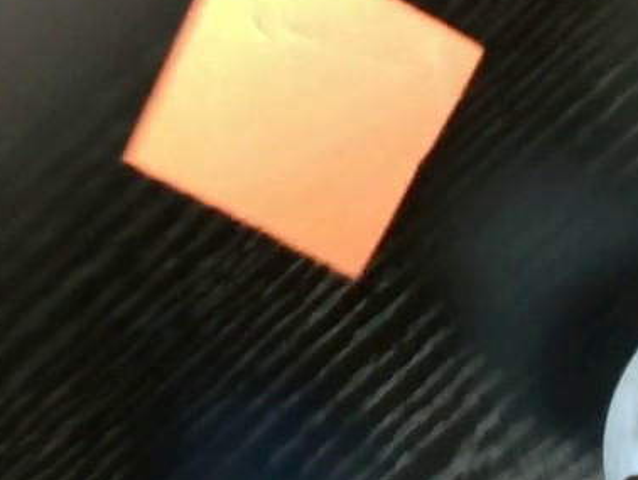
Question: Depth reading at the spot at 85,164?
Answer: That's 18.2 centimeters.

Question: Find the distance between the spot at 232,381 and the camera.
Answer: Roughly 18.6 centimeters.

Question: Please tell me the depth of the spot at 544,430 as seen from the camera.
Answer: The depth is 18.9 centimeters.

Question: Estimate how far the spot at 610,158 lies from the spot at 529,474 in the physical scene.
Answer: About 6.0 centimeters apart.

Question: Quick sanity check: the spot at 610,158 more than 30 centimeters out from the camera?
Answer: No

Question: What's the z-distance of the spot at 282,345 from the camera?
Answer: Somewhere near 18.6 centimeters.

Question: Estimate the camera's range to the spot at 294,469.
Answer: Roughly 18.8 centimeters from the viewpoint.

